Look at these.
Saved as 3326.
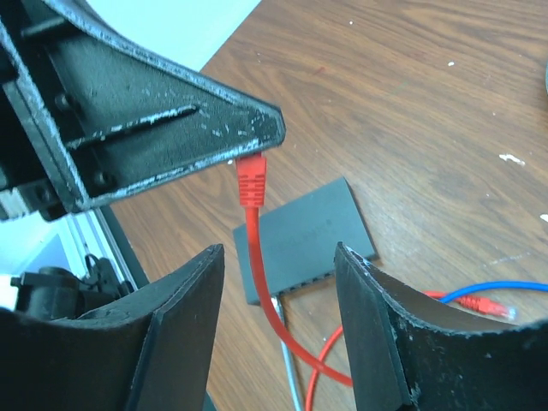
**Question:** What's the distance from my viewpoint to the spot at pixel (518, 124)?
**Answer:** 0.348 metres

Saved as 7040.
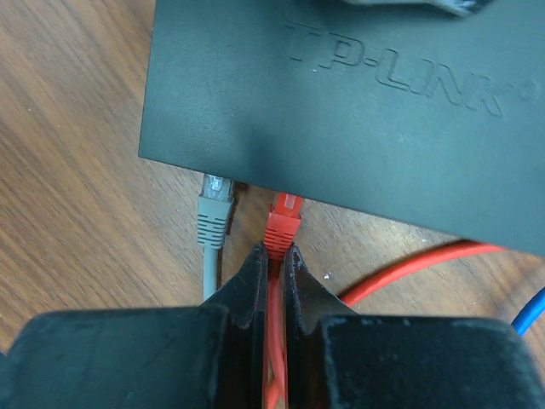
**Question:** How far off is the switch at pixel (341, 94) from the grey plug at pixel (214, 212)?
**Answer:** 0.067 metres

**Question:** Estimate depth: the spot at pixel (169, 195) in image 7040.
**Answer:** 0.147 metres

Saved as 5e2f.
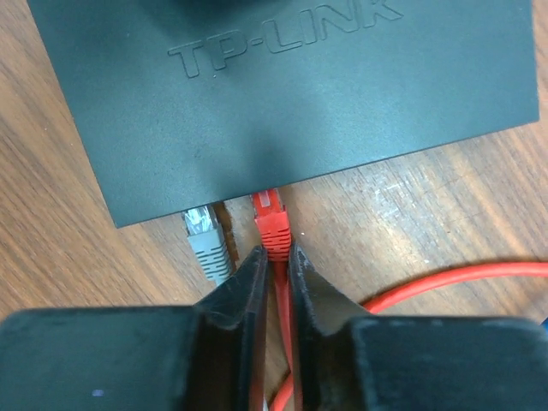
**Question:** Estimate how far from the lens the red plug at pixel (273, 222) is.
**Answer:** 0.135 metres

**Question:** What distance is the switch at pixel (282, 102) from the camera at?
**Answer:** 0.116 metres

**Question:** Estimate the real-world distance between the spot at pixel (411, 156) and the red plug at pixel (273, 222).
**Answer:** 0.066 metres

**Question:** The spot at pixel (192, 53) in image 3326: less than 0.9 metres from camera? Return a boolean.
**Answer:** true

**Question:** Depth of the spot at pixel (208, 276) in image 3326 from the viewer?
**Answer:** 0.117 metres

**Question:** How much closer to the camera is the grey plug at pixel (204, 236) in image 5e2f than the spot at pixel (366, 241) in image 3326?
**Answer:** 0.217 metres

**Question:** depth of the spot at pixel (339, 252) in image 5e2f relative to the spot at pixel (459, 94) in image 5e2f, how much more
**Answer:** 0.041 metres

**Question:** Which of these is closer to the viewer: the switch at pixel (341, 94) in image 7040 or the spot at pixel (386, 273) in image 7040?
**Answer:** the switch at pixel (341, 94) in image 7040

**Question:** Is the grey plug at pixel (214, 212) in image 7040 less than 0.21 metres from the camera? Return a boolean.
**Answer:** true

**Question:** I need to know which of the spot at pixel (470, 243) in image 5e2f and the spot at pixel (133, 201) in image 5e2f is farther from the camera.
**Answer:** the spot at pixel (470, 243) in image 5e2f

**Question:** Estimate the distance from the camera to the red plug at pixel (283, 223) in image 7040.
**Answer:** 0.135 metres

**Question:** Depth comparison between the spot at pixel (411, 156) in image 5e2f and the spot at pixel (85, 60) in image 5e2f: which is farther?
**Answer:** the spot at pixel (411, 156) in image 5e2f

